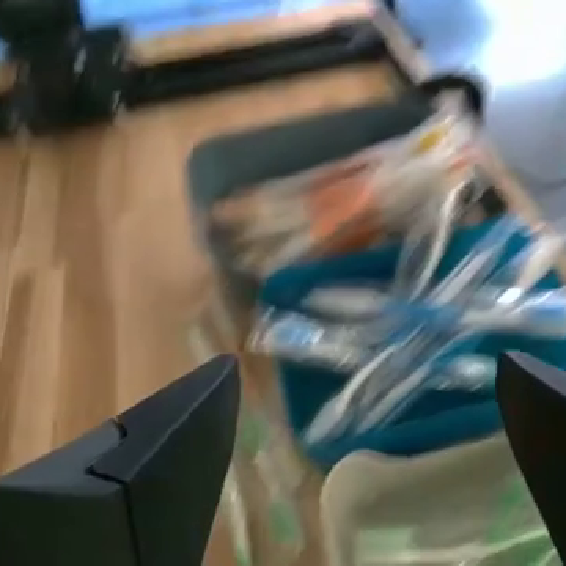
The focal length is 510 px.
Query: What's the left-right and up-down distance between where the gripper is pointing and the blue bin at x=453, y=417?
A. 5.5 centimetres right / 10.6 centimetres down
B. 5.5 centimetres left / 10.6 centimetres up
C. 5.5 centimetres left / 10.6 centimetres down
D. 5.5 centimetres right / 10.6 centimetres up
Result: A.
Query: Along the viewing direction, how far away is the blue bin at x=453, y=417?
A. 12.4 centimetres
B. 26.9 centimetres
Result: B.
